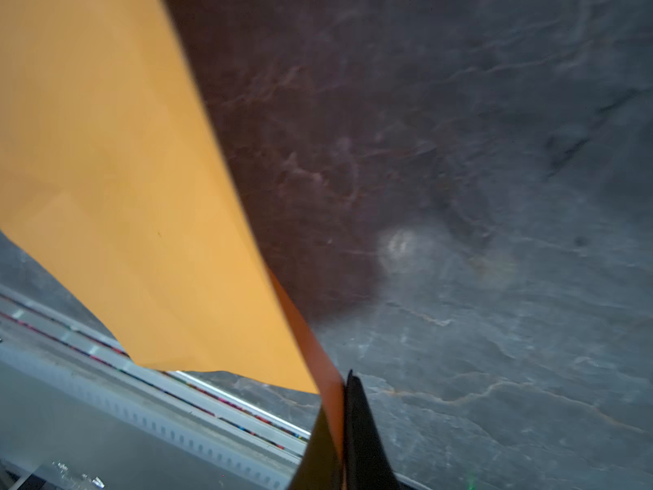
Camera-to-point (602, 280) range?
Answer: Roughly 0.112 m.
Figure out whether point (32, 450) or point (636, 337) is nearer the camera.
Answer: Point (636, 337).
Where along the depth axis is point (212, 36), counting from the camera?
Answer: Roughly 0.111 m.
Please compare point (583, 473) and point (552, 110) and say which is nearer to the camera.
Answer: Point (552, 110).
Please tell me the depth of point (488, 240) as seen from the camera.
Answer: Roughly 0.118 m.
I'm wondering how far point (552, 110) is from point (583, 473).
Answer: Roughly 0.216 m.
dist point (212, 36) to point (32, 450)?
Answer: Roughly 0.656 m.
